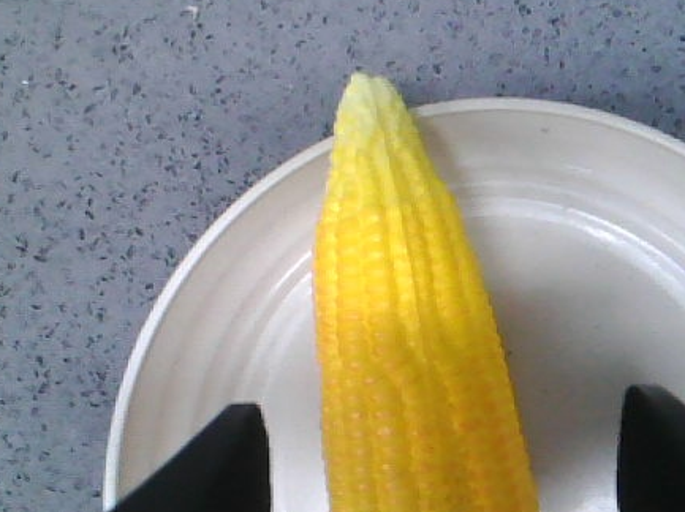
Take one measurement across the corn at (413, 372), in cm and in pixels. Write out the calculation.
Physical size ≈ 4.2 cm
Endpoints: (322, 384), (504, 362)
Apparent size = sqrt((504 - 322)^2 + (384 - 362)^2) = 183 px
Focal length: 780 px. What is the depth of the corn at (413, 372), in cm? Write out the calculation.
Distance from the camera = focal length * physical size / apparent size = 780 * 4.2 / 183 = 17.9 cm
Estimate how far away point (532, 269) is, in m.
0.221
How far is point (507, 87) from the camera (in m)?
0.237
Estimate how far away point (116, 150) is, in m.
0.242
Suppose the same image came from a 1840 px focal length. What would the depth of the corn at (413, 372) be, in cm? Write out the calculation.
Distance from the camera = focal length * physical size / apparent size = 1840 * 4.2 / 183 = 42.2 cm
